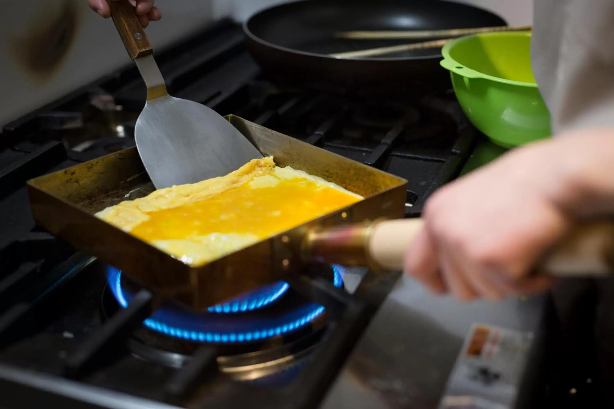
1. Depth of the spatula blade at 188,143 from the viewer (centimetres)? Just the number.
70.5
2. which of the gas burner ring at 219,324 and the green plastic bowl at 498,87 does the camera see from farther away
green plastic bowl
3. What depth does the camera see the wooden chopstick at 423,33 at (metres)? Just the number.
0.928
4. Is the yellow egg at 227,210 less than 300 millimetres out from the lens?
No.
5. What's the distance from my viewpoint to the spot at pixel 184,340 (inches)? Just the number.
22.7
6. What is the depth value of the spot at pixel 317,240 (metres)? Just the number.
0.563
